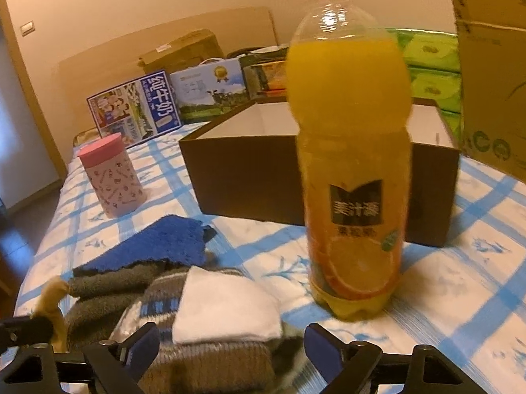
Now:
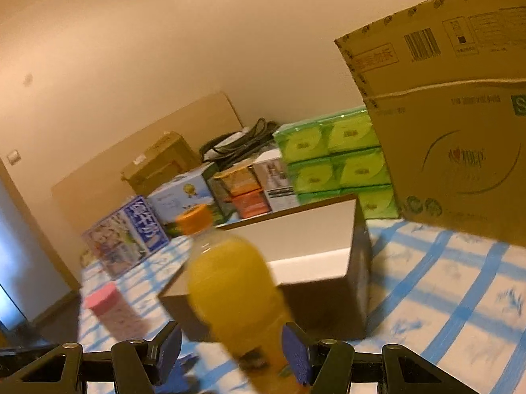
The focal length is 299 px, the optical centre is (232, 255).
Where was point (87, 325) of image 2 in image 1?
[69, 196]
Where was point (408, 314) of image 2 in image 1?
[486, 235]
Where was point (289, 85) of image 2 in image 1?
hidden
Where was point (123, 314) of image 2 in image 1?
[122, 172]
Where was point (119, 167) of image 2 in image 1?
[138, 54]
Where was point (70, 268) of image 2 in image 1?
[61, 152]
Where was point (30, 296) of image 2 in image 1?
[13, 182]
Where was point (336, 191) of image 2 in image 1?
hidden
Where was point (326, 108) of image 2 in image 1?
hidden
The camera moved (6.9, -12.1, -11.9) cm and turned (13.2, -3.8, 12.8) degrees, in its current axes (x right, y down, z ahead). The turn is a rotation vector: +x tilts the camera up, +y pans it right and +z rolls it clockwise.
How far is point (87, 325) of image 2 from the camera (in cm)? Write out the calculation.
Same point in image 1: (69, 196)
Lens distortion: too large to triangulate
Depth ≈ 85.7 cm
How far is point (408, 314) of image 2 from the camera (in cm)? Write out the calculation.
Same point in image 1: (486, 235)
Lens distortion: too large to triangulate
Depth ≈ 37.3 cm
